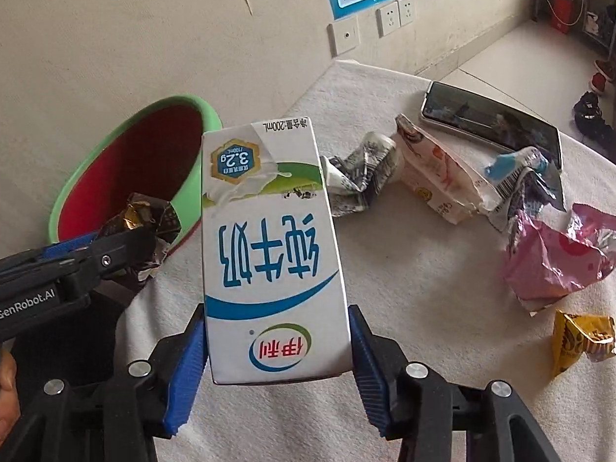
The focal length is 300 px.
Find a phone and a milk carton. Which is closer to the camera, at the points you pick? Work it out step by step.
Phone: pixel (454, 109), depth ≈ 24.5 cm
Milk carton: pixel (277, 322), depth ≈ 10.1 cm
Comparison: 10.1 < 24.5
Closer: milk carton
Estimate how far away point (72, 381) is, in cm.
18.6
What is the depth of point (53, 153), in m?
0.397
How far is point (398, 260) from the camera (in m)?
0.206
